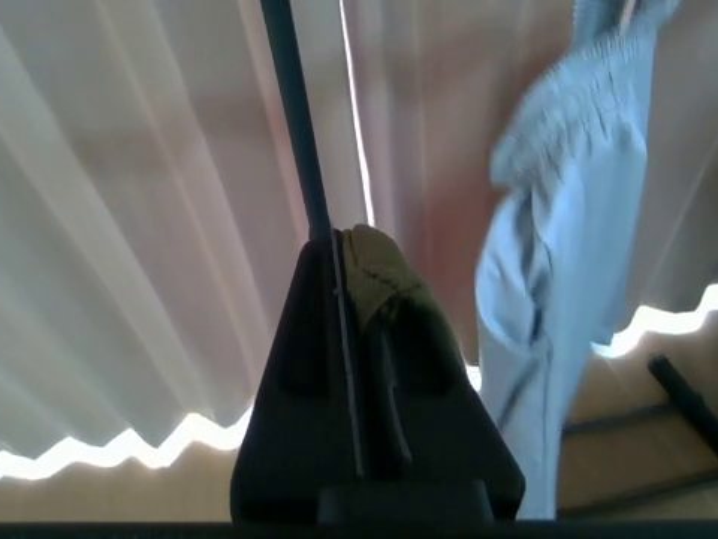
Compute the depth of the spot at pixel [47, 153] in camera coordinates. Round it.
59 cm
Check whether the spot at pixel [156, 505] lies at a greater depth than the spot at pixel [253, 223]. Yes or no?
yes
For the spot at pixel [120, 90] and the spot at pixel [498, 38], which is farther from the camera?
the spot at pixel [498, 38]
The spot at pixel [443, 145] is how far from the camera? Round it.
74 cm
